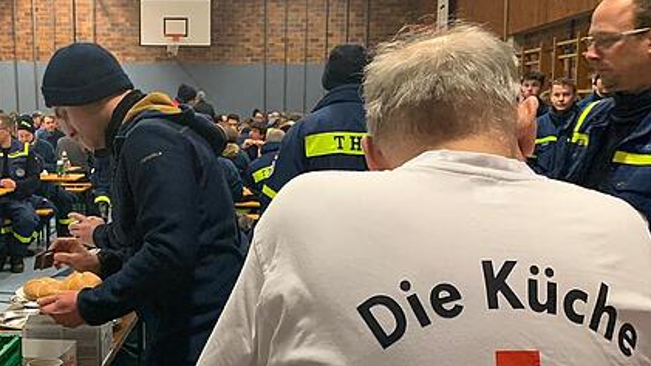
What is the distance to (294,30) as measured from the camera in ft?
57.0

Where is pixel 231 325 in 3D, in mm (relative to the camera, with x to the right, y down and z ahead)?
(-116, 176, 1103)

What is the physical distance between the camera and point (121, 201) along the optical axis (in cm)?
243

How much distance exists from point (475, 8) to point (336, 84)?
30.9 ft

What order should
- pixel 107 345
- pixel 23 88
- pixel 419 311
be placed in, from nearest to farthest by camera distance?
pixel 419 311 < pixel 107 345 < pixel 23 88

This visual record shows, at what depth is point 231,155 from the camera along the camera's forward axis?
326 inches

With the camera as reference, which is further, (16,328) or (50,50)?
(50,50)

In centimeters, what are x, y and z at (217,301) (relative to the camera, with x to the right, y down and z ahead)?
(-30, 33, 246)

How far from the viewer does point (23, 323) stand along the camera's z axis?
2.60 m

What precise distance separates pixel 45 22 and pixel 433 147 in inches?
673

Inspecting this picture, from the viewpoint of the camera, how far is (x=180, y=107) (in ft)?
8.15

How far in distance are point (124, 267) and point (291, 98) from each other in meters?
15.4

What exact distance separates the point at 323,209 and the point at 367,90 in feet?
0.71

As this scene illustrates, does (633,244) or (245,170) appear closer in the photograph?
(633,244)

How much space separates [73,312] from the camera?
2.27m

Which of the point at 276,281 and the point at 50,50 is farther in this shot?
the point at 50,50

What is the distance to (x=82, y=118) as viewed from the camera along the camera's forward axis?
2524 millimetres

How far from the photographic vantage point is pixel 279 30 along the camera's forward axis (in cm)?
1737

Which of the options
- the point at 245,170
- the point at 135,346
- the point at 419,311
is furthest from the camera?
the point at 245,170

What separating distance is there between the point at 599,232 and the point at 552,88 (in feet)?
21.5

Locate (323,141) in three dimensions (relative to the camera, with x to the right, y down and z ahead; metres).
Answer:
(-0.01, -0.17, 3.63)

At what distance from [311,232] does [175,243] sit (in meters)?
1.26

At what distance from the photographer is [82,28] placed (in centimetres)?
1712
